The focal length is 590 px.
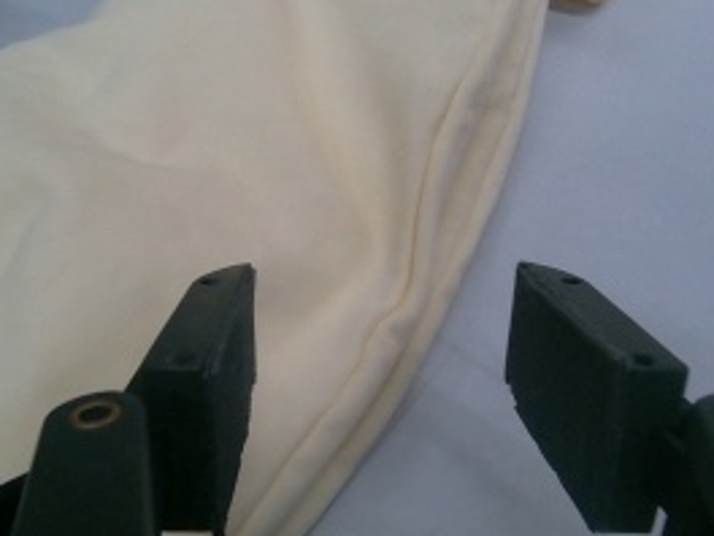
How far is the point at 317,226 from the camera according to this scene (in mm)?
162

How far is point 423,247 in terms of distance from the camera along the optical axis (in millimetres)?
156

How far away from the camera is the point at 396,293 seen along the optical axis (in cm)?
15.2

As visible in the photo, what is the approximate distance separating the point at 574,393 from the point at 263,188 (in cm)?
11.3

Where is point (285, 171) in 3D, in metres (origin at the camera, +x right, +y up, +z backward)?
(-0.021, 0.028, -0.173)

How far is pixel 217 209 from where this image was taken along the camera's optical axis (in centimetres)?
16.8

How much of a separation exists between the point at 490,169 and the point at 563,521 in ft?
0.309

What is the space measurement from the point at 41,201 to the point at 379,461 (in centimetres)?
12.4

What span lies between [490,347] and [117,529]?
115 mm

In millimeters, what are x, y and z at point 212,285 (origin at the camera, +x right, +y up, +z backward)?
(-23, -3, -94)

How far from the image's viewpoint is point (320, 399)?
0.457 ft

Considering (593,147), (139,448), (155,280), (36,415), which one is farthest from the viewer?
(593,147)

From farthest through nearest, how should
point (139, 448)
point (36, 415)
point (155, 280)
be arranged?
point (155, 280), point (36, 415), point (139, 448)

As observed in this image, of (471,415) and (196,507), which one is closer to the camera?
(196,507)

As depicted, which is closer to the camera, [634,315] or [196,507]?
[196,507]

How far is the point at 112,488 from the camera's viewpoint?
53mm

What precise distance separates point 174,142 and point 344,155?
0.055 meters

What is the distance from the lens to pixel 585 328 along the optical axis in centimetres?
8.0

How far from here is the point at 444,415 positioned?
14.3 centimetres

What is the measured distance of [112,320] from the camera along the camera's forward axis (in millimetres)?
152

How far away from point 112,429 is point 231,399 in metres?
0.021

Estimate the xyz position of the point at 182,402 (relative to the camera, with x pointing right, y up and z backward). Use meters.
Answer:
(-0.021, -0.016, -0.070)

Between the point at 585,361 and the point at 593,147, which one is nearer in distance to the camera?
the point at 585,361
